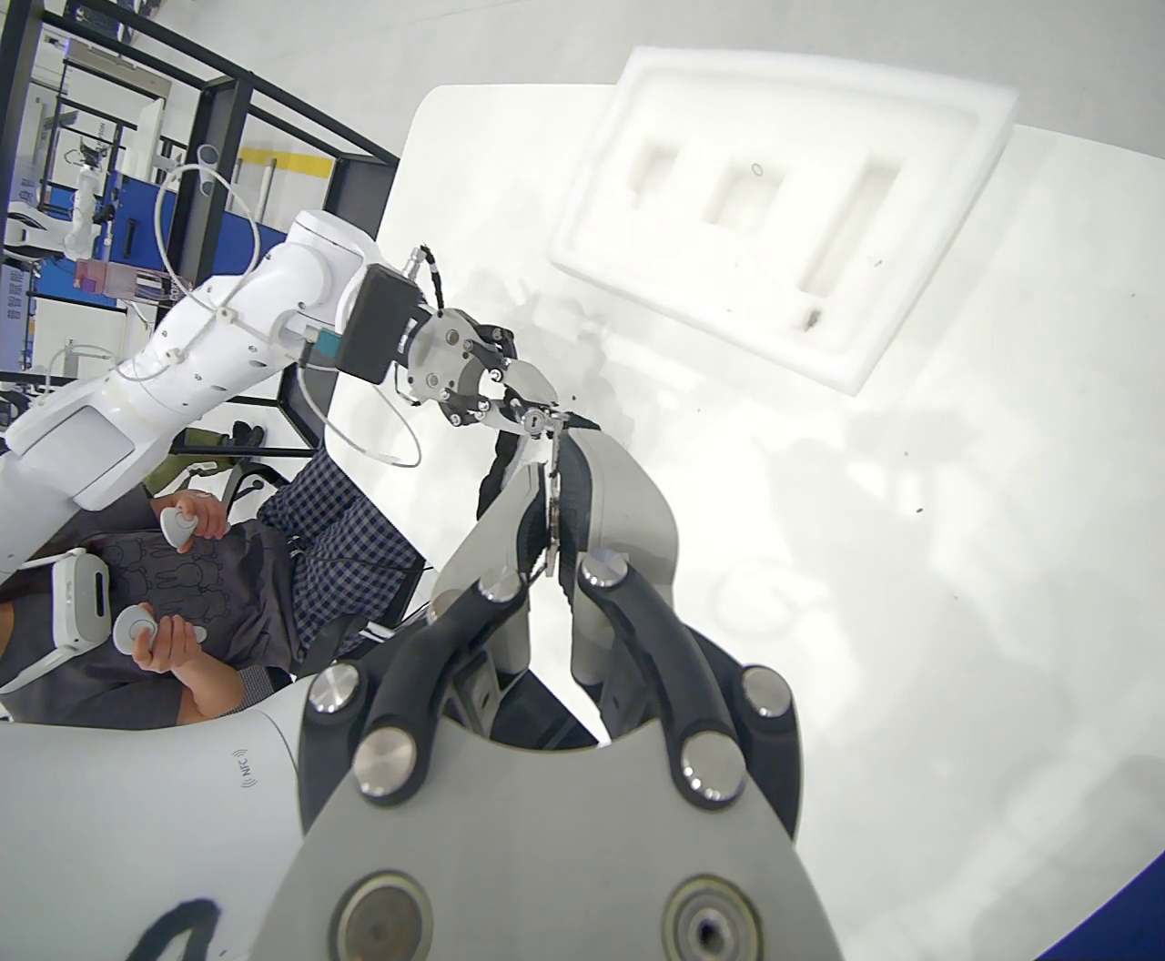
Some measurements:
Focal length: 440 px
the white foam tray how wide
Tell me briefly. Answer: Around 20.5 cm, I'd say.
